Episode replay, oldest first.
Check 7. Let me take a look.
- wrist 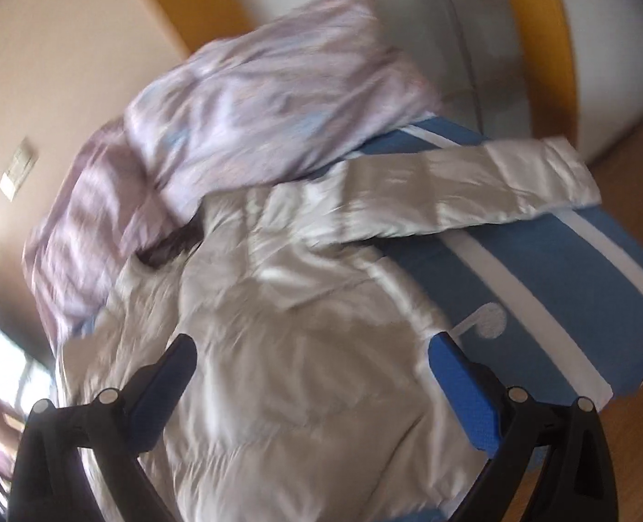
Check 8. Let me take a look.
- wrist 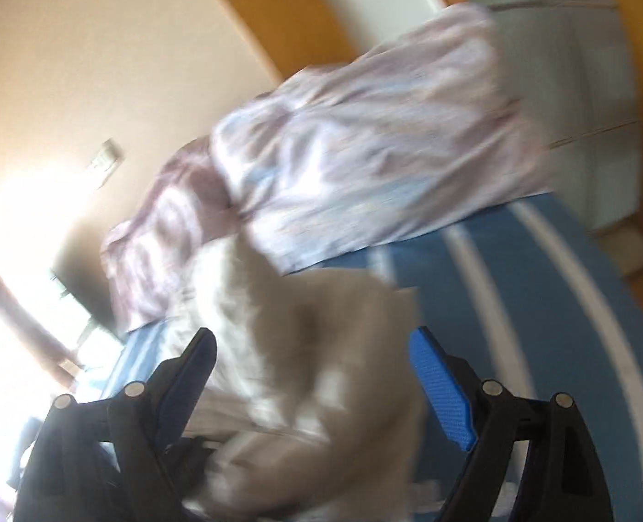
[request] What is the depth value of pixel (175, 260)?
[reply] Roughly 58 cm.
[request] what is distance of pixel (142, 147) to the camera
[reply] Roughly 60 cm.
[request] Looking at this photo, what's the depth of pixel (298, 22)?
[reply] Roughly 38 cm.
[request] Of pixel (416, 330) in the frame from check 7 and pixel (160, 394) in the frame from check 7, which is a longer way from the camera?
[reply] Pixel (416, 330) in the frame from check 7.
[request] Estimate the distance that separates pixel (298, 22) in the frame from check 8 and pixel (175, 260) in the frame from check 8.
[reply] Roughly 56 cm.
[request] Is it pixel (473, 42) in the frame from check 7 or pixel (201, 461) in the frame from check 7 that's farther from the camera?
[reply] Pixel (473, 42) in the frame from check 7.
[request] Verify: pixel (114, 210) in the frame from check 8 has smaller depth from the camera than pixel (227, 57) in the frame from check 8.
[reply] Nope.
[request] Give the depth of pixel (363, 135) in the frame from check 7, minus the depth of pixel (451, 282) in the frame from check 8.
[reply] 13 cm.
